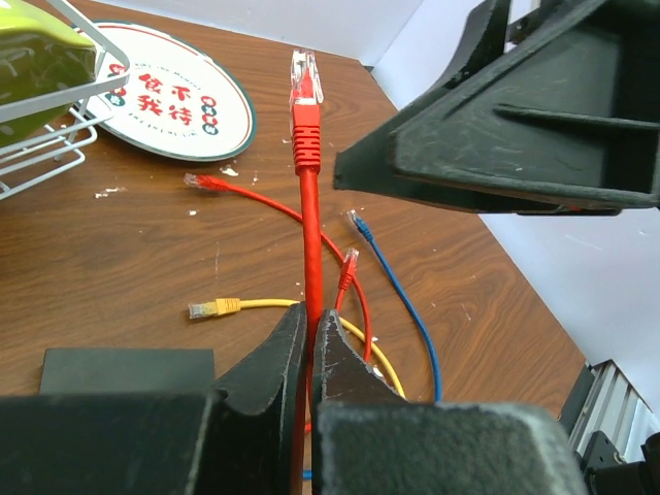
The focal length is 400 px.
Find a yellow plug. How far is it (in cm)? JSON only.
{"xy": [228, 304], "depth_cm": 32.9}
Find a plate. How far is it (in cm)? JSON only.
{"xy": [182, 107], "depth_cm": 43.4}
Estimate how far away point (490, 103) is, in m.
0.12
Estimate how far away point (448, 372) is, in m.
0.45
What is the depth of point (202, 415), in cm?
3.3
